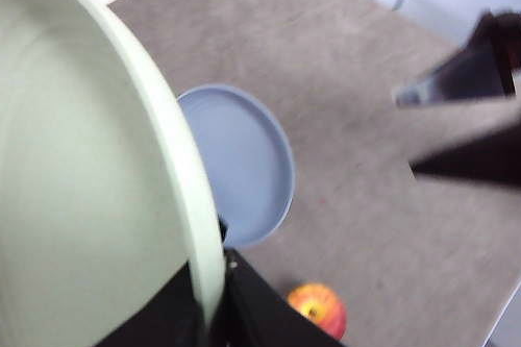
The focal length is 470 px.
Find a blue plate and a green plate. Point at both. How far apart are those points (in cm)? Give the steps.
Blue plate: at (240, 165), depth: about 56.6 cm
Green plate: at (53, 191), depth: about 18.7 cm
Gap across the image: about 9.4 cm
Depth gap = 56.6 - 18.7 = 37.9 cm
Straight-line distance = sqrt(gap across the image^2 + depth gap^2) = sqrt(9.4^2 + 37.9^2) = 39.0 cm
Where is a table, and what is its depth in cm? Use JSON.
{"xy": [375, 202], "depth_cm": 67.0}
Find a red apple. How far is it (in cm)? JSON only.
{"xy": [318, 308], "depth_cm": 51.2}
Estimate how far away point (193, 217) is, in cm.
10.2
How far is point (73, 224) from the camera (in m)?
0.182
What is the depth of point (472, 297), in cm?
59.7
